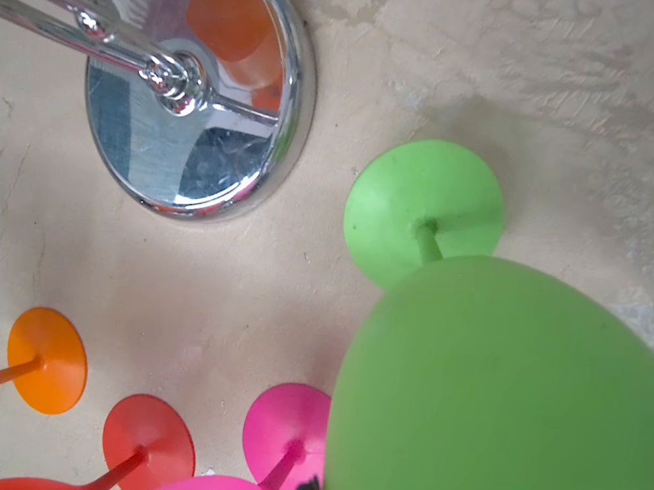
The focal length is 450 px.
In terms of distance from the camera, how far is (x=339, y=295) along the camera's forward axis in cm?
25.7

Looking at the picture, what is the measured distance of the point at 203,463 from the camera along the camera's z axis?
291mm

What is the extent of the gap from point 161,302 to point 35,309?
0.362ft

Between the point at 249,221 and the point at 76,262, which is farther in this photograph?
the point at 76,262

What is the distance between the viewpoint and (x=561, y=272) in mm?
224

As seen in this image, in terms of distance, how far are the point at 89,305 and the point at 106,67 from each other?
150mm

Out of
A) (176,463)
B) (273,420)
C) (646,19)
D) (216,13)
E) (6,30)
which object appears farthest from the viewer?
(6,30)

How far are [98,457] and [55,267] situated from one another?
13.2 cm

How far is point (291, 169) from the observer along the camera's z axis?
262 mm

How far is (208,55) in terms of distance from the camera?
0.25 metres

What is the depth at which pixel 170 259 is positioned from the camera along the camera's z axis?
0.949ft

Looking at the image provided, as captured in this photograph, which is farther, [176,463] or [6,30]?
[6,30]

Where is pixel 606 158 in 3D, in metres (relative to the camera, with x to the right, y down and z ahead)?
(0.132, -0.038, 0.216)

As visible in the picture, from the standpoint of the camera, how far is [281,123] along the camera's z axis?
0.24m

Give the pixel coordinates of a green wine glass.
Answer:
(551, 419)

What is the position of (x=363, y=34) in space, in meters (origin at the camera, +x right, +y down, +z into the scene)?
(0.019, -0.106, 0.246)

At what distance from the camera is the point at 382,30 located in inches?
9.55
